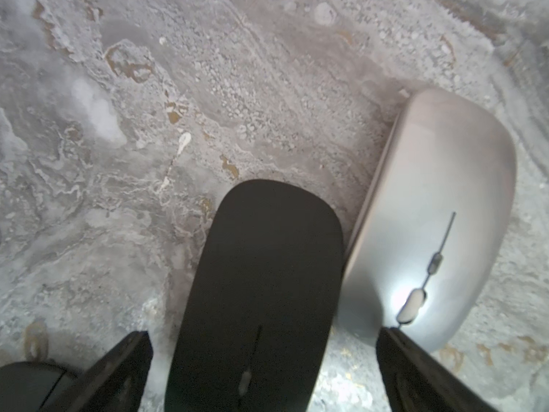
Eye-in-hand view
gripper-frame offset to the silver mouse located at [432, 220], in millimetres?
65 to the right; 39 up; 18 forward
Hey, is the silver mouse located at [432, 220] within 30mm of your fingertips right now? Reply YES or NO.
NO.
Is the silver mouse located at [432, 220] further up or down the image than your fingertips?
Up.
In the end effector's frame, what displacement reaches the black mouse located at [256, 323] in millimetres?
3 to the left; 11 up; 3 back
